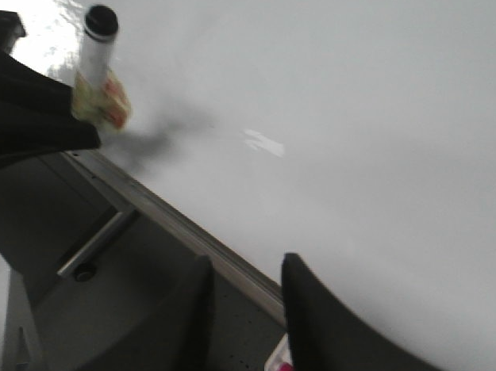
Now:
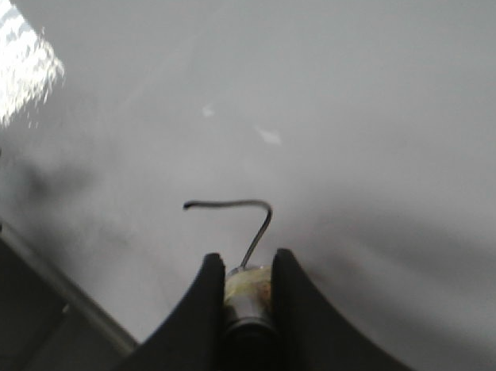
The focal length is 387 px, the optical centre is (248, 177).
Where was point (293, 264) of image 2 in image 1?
on the gripper
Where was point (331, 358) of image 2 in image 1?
on the gripper
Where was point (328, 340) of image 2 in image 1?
on the gripper
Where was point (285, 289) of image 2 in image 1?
on the gripper
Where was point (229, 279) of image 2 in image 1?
on the gripper
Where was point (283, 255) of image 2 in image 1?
on the gripper
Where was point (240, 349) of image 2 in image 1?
moved
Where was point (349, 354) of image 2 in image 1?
on the gripper
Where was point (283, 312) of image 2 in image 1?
on the gripper
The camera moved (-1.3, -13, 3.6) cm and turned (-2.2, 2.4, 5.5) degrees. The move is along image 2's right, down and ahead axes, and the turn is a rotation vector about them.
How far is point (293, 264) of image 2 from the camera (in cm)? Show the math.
In image 1: it moves with the camera, so can't triangulate
Depth by eye ≈ 10.1 cm
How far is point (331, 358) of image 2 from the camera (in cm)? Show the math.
In image 1: it moves with the camera, so can't triangulate
Depth by eye ≈ 6.3 cm
